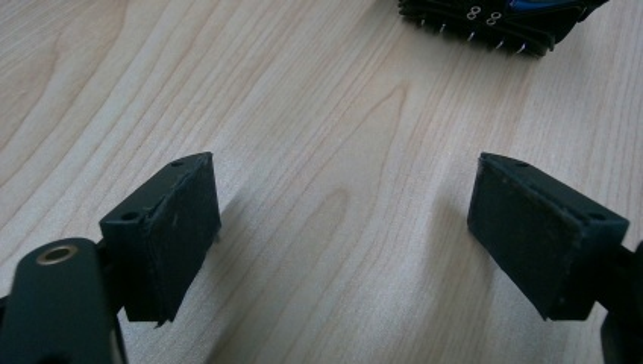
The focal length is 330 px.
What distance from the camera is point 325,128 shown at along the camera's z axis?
118 millimetres

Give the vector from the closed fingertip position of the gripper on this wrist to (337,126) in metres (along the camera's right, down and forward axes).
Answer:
(-0.004, -0.022, 0.007)

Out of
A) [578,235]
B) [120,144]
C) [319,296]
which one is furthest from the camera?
[120,144]

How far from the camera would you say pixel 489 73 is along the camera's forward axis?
0.13 m

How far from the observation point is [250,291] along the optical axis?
9.5cm

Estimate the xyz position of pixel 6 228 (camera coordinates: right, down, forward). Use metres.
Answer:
(-0.099, 0.014, 0.103)

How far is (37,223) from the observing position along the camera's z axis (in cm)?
10.3

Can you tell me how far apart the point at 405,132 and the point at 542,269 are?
0.205 ft

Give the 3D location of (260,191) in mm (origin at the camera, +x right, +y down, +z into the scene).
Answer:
(-20, 3, 108)

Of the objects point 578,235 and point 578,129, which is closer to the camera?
point 578,235

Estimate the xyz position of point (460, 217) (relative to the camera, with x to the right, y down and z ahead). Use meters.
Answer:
(0.044, 0.011, 0.105)

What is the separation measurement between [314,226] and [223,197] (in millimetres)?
31

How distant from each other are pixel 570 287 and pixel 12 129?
17.3 centimetres

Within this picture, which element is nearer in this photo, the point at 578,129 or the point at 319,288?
the point at 319,288

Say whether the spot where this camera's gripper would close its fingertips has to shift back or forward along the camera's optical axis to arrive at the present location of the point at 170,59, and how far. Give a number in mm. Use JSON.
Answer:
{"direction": "forward", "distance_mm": 19}

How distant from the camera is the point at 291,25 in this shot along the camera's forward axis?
0.455ft

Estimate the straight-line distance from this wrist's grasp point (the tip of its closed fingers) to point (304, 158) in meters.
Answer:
0.02

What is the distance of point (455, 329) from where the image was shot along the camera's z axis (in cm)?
9.1

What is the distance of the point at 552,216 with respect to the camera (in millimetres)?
66

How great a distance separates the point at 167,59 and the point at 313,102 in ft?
0.20

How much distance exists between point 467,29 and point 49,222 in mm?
164

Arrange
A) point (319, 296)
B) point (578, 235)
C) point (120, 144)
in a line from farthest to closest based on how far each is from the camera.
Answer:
point (120, 144)
point (319, 296)
point (578, 235)

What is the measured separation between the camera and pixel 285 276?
9.7 centimetres

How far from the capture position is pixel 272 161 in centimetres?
11.3

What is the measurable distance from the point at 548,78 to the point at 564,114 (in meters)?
0.02

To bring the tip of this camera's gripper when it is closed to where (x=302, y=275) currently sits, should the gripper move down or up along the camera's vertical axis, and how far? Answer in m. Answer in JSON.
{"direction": "down", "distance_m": 0.026}

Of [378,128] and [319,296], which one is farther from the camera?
[378,128]
